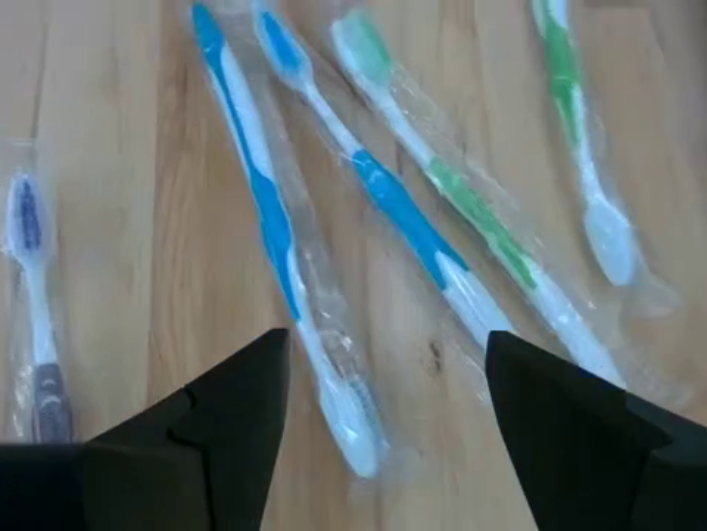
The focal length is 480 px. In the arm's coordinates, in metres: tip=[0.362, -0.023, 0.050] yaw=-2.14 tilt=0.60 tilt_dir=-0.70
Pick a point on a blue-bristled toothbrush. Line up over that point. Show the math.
Blue-bristled toothbrush: at (472, 303)
Going straight down, the gripper lands at: (358, 359)
Error right in the picture ≈ 0.041 m
Error up in the picture ≈ 0.019 m
Picture right, in the arm's axes = (cos(yaw), sin(yaw)) = (cos(-2.14), sin(-2.14)) = (-0.539, -0.842)
Picture up, in the arm's axes = (-sin(yaw), cos(yaw)) = (0.842, -0.539)
Move = error right × picture right + error up × picture up = 0.041 × (-0.539, -0.842) + 0.019 × (0.842, -0.539) = (-0.006, -0.045) m
Target = tip + move = (0.362, -0.023) + (-0.006, -0.045) = (0.356, -0.068) m
Distance to move = √((-0.006)² + (-0.045)²) = 0.045 m
Lined up before the move (within 0.02 m)? 0.045 ≥ 0.02, so no
